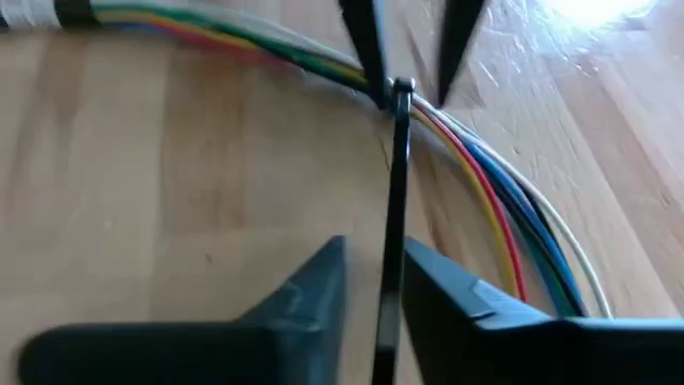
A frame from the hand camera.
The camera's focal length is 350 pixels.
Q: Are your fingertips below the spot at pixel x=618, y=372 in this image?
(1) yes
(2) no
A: 2
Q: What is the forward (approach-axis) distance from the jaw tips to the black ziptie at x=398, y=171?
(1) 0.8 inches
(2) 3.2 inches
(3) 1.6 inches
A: 1
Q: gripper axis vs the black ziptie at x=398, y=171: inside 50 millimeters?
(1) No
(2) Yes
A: 2
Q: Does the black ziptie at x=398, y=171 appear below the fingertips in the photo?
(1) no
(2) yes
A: 1
